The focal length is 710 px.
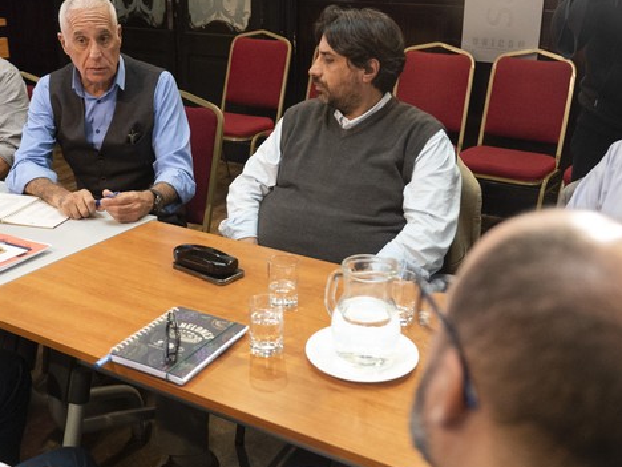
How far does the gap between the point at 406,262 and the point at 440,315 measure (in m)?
1.46

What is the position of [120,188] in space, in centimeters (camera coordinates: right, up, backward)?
(-73, 17, -277)

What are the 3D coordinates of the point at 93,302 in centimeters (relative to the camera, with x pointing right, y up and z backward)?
(-50, -16, -166)

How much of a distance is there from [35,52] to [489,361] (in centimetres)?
747

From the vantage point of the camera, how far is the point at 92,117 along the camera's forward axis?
2718mm

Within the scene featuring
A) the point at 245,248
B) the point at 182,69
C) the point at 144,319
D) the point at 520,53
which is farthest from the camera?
the point at 182,69

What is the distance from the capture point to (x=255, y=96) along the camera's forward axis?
16.3ft

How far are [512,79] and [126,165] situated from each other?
2444 millimetres

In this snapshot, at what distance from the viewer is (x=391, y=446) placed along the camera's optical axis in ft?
3.81

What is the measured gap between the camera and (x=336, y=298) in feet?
5.37

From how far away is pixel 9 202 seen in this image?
2301 mm

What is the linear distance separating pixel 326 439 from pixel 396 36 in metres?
1.50

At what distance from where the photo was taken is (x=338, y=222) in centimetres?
224

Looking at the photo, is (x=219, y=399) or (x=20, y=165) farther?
(x=20, y=165)

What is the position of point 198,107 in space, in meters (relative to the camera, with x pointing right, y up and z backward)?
(-0.46, 0.51, -2.93)

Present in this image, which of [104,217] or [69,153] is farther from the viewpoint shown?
[69,153]

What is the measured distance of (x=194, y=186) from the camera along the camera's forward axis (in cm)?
270

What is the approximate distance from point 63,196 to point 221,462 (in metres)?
1.00

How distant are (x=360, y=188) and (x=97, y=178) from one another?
112 cm

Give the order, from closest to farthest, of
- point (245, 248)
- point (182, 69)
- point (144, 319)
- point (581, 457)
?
1. point (581, 457)
2. point (144, 319)
3. point (245, 248)
4. point (182, 69)

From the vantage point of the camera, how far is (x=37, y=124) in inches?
108

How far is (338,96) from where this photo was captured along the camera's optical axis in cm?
226

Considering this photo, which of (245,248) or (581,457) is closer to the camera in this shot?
(581,457)
